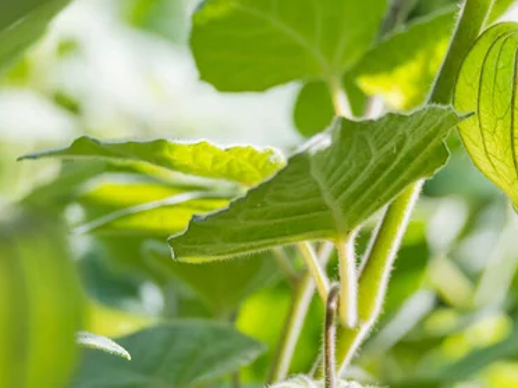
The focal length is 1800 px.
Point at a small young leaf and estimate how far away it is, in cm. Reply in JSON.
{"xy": [326, 187], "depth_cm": 32.0}
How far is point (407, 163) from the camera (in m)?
0.322
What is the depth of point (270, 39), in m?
0.430
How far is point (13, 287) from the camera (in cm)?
26.1
